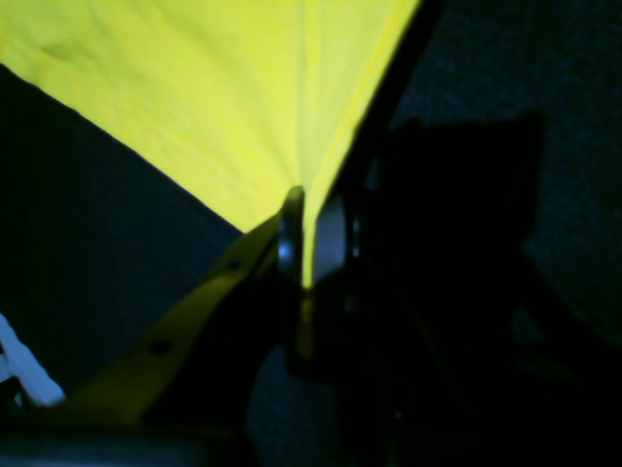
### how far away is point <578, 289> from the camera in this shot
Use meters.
Approx. 0.090 m.

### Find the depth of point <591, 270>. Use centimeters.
Approx. 8.8 cm.

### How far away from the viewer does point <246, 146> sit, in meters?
Approx. 0.134 m.

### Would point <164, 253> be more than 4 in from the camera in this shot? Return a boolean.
True

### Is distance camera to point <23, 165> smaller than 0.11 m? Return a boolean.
False

